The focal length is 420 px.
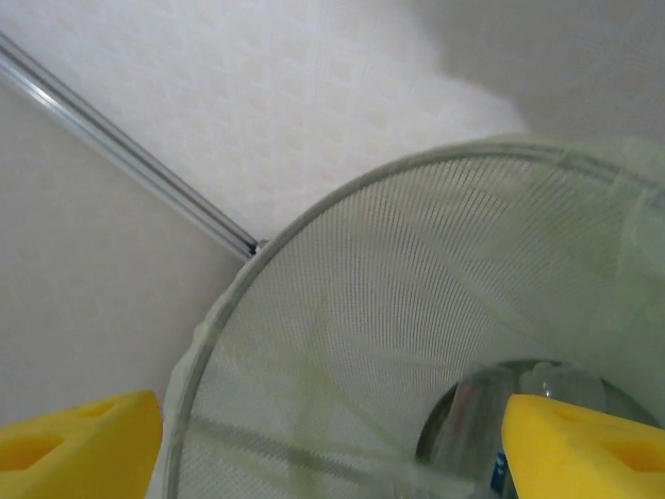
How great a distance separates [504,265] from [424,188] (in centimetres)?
7.9

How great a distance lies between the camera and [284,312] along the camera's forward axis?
0.942ft

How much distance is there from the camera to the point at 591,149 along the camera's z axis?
0.171 meters

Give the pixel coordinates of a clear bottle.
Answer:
[463,420]

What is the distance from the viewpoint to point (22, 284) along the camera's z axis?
581mm

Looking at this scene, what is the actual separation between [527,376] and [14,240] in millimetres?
666

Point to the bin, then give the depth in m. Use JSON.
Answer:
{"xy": [362, 314], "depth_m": 0.319}

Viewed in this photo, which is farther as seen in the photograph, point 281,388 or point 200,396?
point 281,388

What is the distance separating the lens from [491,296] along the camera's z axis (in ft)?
1.032

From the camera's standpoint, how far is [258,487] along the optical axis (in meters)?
0.252

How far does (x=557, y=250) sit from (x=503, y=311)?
10.9 cm

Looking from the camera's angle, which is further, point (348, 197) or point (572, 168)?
point (348, 197)

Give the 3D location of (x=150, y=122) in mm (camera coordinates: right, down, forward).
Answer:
(-267, -186, 611)

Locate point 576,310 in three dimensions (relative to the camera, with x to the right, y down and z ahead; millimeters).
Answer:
(159, 40, 272)

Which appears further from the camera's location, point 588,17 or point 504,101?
point 504,101

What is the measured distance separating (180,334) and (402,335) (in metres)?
0.542

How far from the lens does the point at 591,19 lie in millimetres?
304

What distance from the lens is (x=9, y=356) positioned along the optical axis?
56.4 cm

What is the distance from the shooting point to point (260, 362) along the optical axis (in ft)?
0.909
